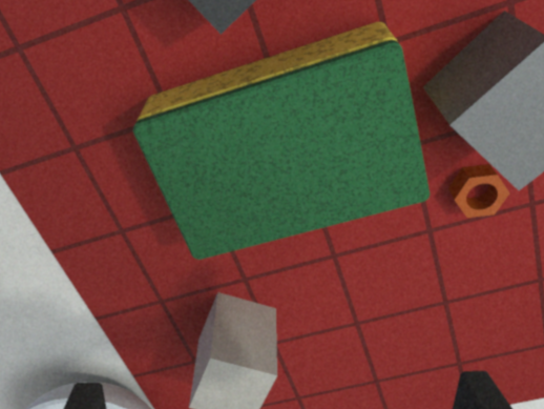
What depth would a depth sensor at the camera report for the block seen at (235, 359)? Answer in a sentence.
Relative to the camera, the block seen at (235, 359) sits at a depth of 24.2 cm.
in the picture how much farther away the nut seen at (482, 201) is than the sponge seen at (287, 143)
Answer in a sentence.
The depth gap between the sponge seen at (287, 143) and the farther nut seen at (482, 201) is 4.4 cm.
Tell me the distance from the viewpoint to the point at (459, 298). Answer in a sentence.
The point at (459, 298) is at a depth of 27.8 cm.
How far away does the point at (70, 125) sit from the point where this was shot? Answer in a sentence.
Looking through the camera, the point at (70, 125) is about 22.9 cm away.
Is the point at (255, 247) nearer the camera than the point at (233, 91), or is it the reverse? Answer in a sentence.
The point at (255, 247) and the point at (233, 91) differ in depth, and the closer of them is the point at (233, 91).
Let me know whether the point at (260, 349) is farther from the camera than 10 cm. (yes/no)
Yes
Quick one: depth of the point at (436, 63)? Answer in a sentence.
Along the camera's viewing axis, the point at (436, 63) is 21.8 cm out.
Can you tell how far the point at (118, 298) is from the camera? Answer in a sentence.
The distance from the camera to the point at (118, 298) is 27.7 cm.
